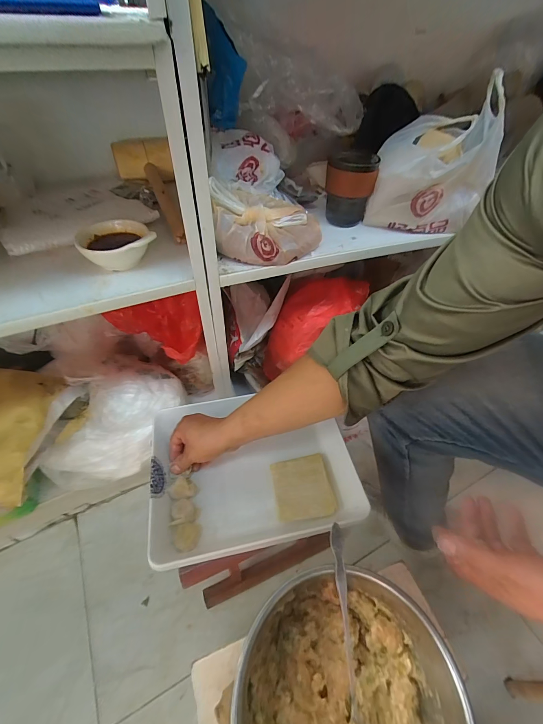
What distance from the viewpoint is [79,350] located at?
72.4 centimetres

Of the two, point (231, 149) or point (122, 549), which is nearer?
point (231, 149)

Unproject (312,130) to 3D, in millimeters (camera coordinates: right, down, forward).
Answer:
(79, -443, 604)

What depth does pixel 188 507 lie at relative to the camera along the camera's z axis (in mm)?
489

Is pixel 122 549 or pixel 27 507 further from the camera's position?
pixel 122 549

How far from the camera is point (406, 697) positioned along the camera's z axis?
0.282 m

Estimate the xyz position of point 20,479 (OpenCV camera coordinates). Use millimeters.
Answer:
(-405, 189, 508)

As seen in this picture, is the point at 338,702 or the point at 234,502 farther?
the point at 234,502

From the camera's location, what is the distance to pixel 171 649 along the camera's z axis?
1.968 feet

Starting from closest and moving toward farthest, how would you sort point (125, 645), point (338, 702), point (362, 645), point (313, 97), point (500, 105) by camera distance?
point (338, 702)
point (362, 645)
point (500, 105)
point (313, 97)
point (125, 645)

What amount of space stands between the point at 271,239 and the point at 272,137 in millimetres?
228

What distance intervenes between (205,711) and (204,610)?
25.5 centimetres

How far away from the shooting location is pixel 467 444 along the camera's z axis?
1.413 ft

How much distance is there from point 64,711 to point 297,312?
831 millimetres

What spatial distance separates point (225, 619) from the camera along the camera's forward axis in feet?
2.062

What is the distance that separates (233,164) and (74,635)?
90.3 cm

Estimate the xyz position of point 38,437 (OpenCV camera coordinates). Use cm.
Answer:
(-41.3, 13.3, 55.9)

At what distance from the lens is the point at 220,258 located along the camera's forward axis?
50.6 cm

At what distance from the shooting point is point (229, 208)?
482mm

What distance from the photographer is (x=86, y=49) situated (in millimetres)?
239

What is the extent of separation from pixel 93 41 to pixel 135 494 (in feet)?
2.715

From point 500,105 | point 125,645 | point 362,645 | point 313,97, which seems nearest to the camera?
point 362,645

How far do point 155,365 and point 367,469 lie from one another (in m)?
0.650
